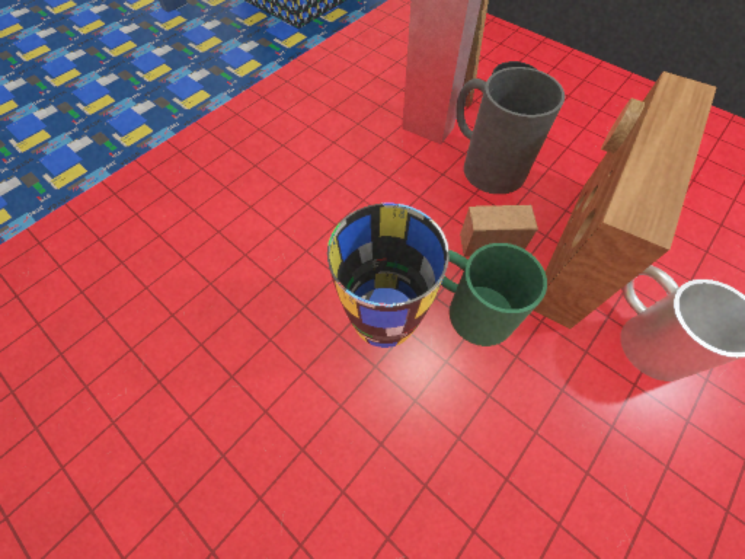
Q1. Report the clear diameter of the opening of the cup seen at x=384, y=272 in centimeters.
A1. 8.4 centimetres.

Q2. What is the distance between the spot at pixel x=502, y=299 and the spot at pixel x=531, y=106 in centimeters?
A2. 22.0 centimetres.

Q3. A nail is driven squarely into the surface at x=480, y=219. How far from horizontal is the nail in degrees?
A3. 89°.

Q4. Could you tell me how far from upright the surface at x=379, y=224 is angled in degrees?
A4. 3°.

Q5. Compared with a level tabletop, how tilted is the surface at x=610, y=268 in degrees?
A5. 90°.

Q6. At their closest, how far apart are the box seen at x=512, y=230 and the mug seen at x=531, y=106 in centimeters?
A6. 5.7 centimetres.

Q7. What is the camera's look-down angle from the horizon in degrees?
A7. 62°.

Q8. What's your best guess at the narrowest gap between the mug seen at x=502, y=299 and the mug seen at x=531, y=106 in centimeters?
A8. 12.8 centimetres.

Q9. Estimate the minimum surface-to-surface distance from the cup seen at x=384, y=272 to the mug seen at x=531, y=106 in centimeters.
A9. 16.0 centimetres.

